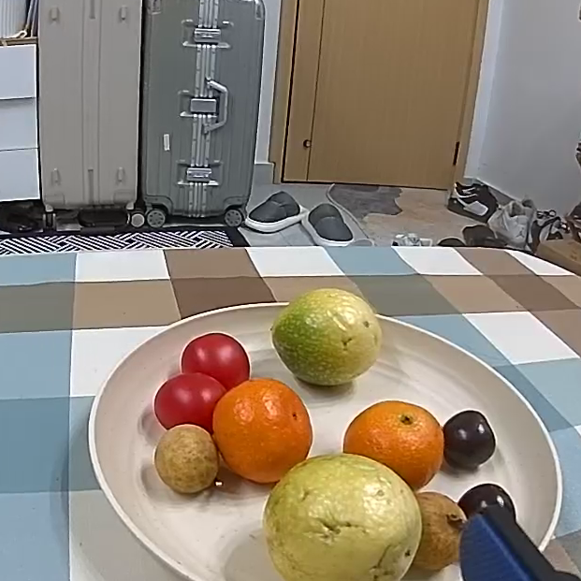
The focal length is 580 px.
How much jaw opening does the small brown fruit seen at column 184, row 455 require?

1.1 inches

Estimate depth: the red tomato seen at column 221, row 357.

11.8 inches

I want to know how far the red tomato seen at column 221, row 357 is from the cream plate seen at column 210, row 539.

4.0 inches

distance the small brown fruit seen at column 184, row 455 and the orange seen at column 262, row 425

1.4 inches

